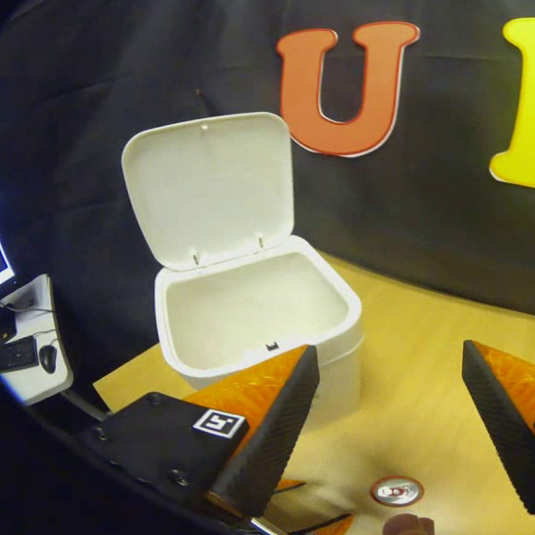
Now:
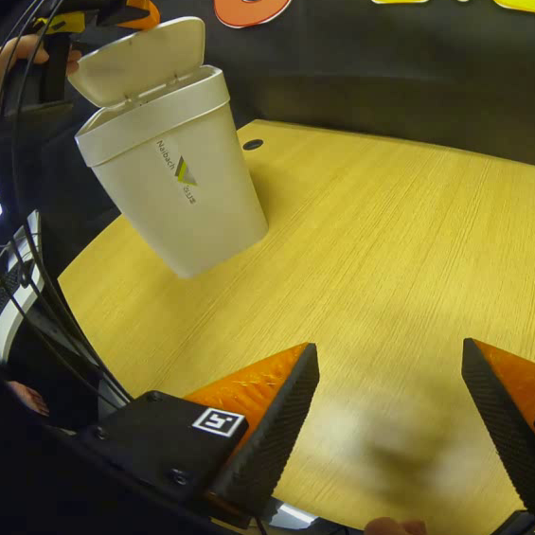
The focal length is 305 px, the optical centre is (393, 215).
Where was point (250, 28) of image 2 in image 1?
[328, 157]
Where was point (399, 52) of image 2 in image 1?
[503, 232]
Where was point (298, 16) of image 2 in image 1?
[391, 160]
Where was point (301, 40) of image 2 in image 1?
[392, 192]
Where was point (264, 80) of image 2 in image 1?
[336, 223]
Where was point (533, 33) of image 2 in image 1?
out of view
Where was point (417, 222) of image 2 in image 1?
hidden
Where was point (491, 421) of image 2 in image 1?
on the gripper
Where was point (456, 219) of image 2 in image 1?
hidden
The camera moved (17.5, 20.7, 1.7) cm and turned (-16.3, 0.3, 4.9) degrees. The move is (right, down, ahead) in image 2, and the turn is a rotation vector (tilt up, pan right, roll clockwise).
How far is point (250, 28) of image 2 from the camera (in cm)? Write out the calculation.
Match in image 1: (328, 157)
Lens distortion: too large to triangulate
Depth ≈ 52.5 cm
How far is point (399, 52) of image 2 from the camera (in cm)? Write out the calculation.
Match in image 1: (503, 232)
Lens distortion: too large to triangulate
Depth ≈ 47.5 cm
